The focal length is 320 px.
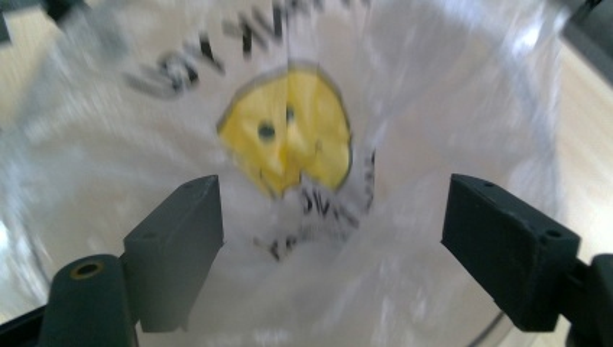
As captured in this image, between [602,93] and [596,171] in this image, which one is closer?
[596,171]

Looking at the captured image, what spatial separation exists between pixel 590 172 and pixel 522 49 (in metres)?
0.144

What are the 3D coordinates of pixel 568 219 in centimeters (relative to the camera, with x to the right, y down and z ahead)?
(22.2, 3.9, 26.3)

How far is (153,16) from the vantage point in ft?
0.387

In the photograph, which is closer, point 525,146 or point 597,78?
point 525,146

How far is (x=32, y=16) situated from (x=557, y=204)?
0.517 meters

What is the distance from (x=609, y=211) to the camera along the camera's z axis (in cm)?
26.9

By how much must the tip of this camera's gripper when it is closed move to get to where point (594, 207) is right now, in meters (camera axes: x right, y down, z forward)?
(0.240, 0.023, 0.157)

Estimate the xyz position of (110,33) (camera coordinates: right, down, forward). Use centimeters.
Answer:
(-7.1, -5.1, 11.4)

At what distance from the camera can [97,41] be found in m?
0.112

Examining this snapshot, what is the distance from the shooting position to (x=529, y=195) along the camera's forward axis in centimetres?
26.9

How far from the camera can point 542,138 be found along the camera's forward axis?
0.293 m

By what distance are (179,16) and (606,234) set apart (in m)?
0.348

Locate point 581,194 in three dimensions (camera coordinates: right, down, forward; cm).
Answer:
(24.2, 1.9, 27.3)

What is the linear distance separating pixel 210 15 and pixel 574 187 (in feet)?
1.059

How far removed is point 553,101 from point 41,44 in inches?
19.66

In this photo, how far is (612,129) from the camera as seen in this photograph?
30.2 cm

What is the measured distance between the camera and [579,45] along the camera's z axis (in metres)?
0.344

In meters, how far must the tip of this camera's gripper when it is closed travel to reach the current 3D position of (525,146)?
0.264

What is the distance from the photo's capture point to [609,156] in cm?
29.0

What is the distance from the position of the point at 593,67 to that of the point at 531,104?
0.098 meters

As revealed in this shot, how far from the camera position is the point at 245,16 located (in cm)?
12.8
